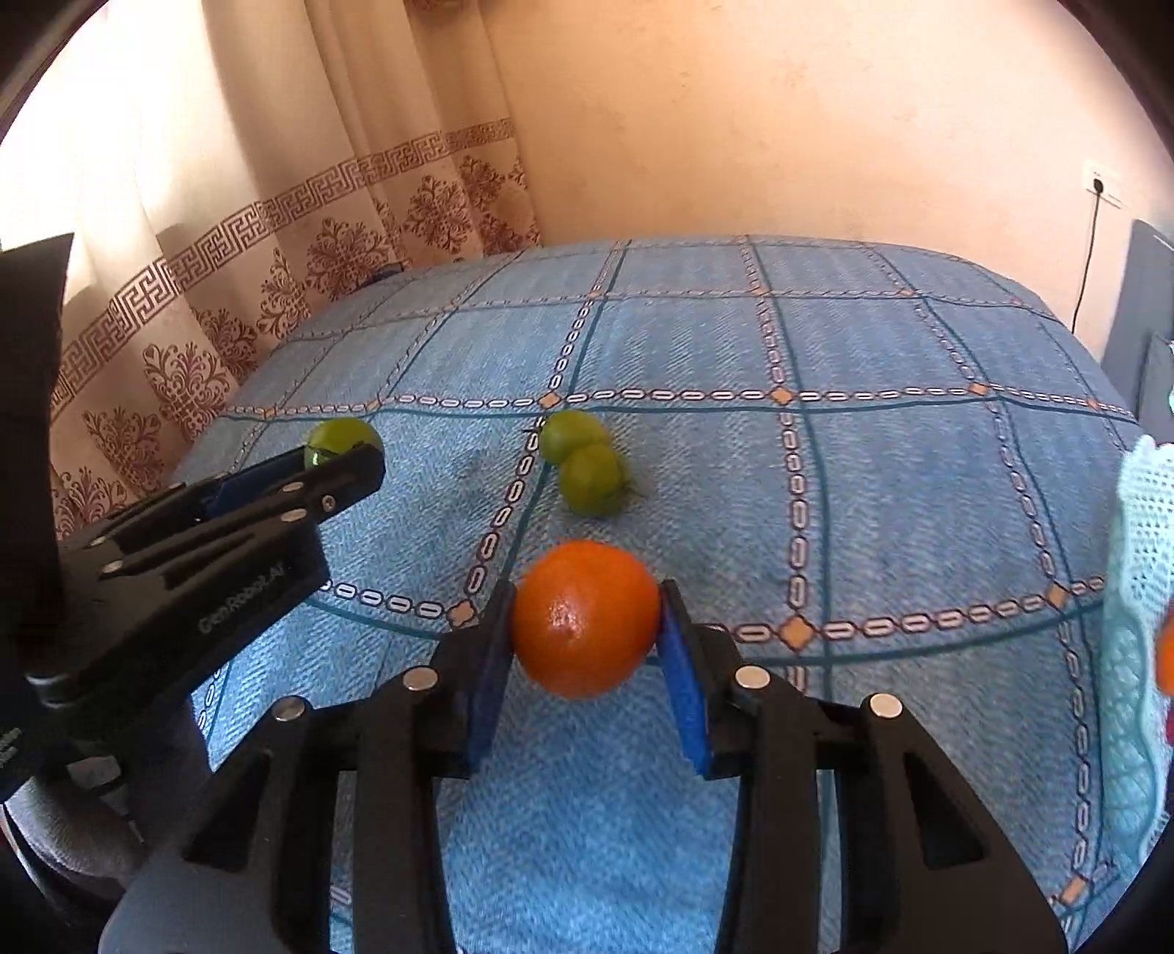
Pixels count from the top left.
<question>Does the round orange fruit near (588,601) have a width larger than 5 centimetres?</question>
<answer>no</answer>
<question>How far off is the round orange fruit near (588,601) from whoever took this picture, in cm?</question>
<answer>9.9 centimetres</answer>
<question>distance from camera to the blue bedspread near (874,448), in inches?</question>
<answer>7.0 inches</answer>
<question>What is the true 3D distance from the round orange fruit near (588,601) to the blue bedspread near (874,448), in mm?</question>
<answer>161 millimetres</answer>
